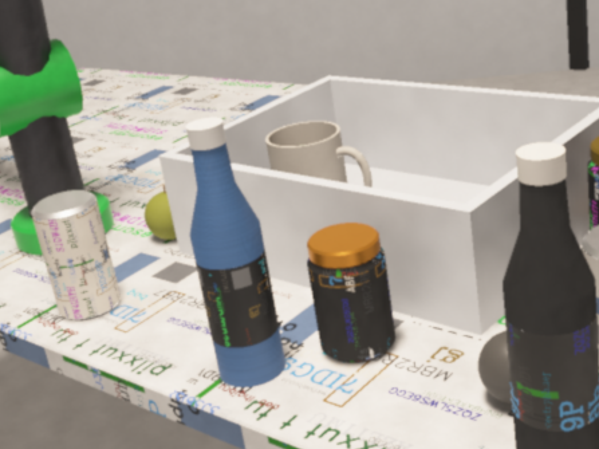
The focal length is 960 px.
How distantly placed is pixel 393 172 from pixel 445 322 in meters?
0.387

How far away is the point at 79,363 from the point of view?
0.920 meters

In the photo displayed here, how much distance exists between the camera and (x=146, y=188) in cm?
131.8

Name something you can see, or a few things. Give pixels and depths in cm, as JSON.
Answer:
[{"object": "can", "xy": [77, 255], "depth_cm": 95.5}, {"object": "bottle", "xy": [232, 266], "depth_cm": 78.2}]

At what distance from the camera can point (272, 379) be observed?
0.834 metres

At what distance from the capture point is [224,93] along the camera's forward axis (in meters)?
1.704

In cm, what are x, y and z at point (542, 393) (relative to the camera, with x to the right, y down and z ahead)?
(16.1, 11.2, 64.3)

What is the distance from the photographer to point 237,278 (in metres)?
0.787

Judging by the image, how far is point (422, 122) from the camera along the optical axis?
1166mm

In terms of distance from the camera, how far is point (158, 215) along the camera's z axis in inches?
43.81

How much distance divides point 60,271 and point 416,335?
0.362m

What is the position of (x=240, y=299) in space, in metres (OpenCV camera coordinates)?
(-0.049, 0.062, 0.795)

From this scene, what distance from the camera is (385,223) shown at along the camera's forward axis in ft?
2.856

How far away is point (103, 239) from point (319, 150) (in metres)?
0.251
